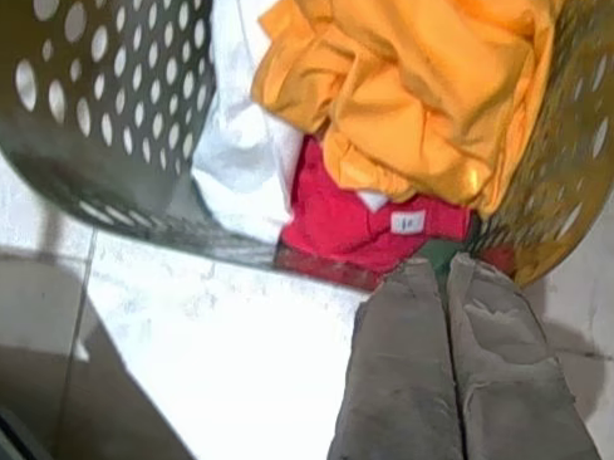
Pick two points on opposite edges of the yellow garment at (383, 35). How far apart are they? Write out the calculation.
Actual size ≈ 18.2 cm
Edges: (267, 33), (551, 38)
Size in pixels = sqrt((551 - 267)^2 + (38 - 33)^2) = 284 px
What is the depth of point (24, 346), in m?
0.639
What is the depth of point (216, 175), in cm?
60.5
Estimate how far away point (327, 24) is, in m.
0.493
